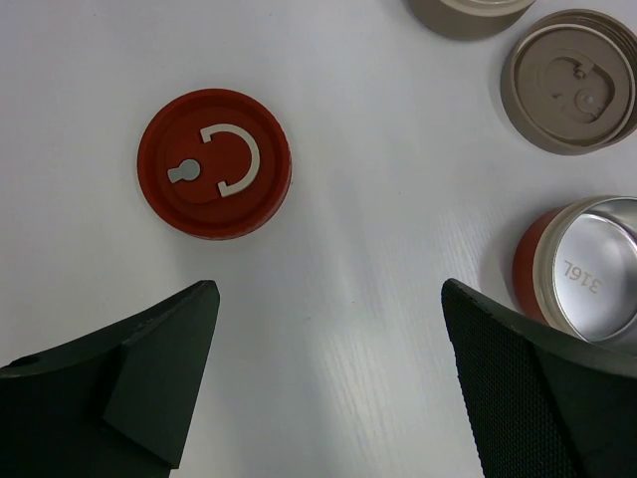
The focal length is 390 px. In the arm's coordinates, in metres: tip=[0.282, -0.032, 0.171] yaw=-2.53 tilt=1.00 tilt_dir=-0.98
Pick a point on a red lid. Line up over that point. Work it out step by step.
Red lid: at (215, 163)
Spot straight below the gripper: (322, 290)
Offset right in the image ≈ -0.080 m
Offset up in the image ≈ 0.094 m
Image right, in the arm's axes = (cos(yaw), sin(yaw)) = (cos(-2.53), sin(-2.53)) = (-0.819, -0.574)
Image up, in the arm's axes = (-sin(yaw), cos(yaw)) = (0.574, -0.819)
Move = offset right × image right + offset up × image up = -0.080 × (-0.819, -0.574) + 0.094 × (0.574, -0.819) = (0.119, -0.031) m
Target = tip + move = (0.282, -0.032) + (0.119, -0.031) = (0.401, -0.063) m
Length of the move = √(0.119² + (-0.031)²) = 0.123 m
Lined up before moving (within 0.02 m)? 0.123 ≥ 0.02, so no
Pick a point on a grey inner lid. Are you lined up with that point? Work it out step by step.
Grey inner lid: at (573, 75)
Spot straight below the gripper: (322, 290)
Offset right in the image ≈ 0.210 m
Offset up in the image ≈ 0.175 m
Image right, in the arm's axes = (cos(yaw), sin(yaw)) = (cos(-2.53), sin(-2.53)) = (-0.819, -0.574)
Image up, in the arm's axes = (-sin(yaw), cos(yaw)) = (0.574, -0.819)
Move = offset right × image right + offset up × image up = 0.210 × (-0.819, -0.574) + 0.175 × (0.574, -0.819) = (-0.072, -0.264) m
Target = tip + move = (0.282, -0.032) + (-0.072, -0.264) = (0.210, -0.296) m
Length of the move = √((-0.072)² + (-0.264)²) = 0.274 m
Lined up (within 0.02 m)? 0.274 ≥ 0.02, so no
